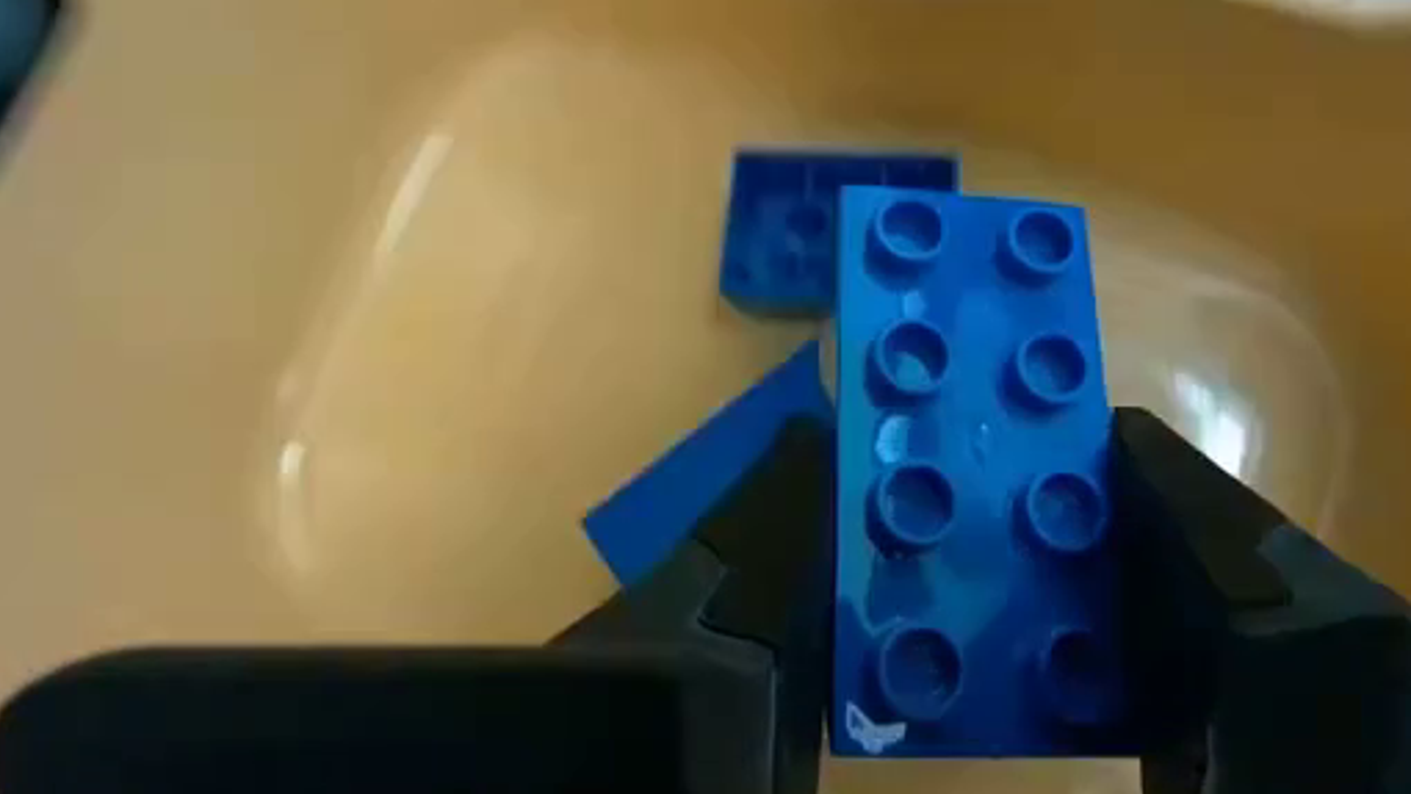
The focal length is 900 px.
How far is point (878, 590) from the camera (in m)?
0.089
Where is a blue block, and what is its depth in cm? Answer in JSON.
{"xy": [980, 670], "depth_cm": 8.7}
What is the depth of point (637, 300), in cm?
21.4
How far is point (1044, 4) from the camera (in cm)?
15.9
